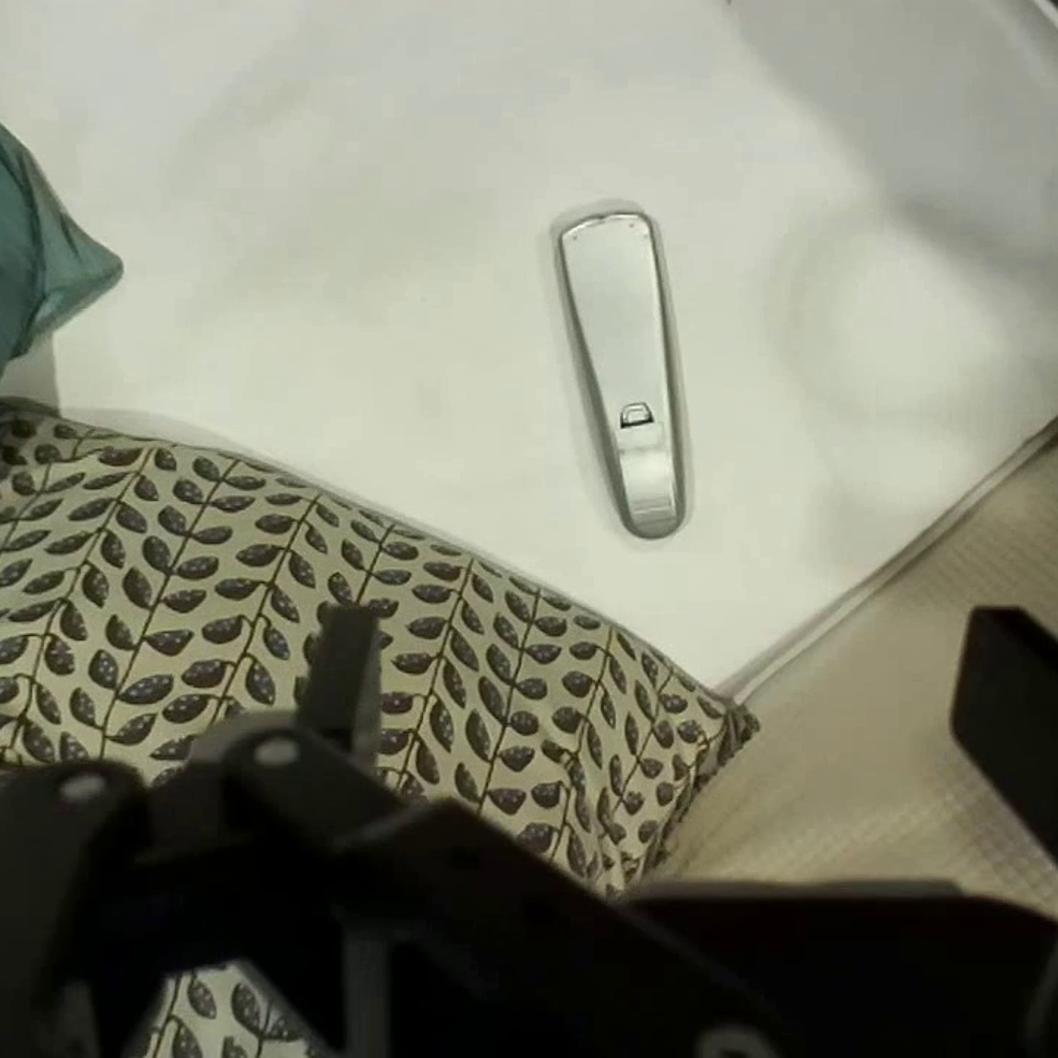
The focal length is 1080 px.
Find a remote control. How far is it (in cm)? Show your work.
Location: (620, 351)
Endpoints: (601, 212), (660, 538)
Apparent size = sqrt((660 - 601)**2 + (538 - 212)**2) = 331 px
Actual size ~ 16.7 cm
Distance = focal length * actual size / apparent size = 1080 * 16.7 / 331 = 54.5 cm
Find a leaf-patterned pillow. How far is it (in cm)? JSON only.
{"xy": [218, 634], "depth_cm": 49.3}
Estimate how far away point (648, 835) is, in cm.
57.2
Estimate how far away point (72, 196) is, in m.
0.55
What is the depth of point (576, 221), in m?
0.53
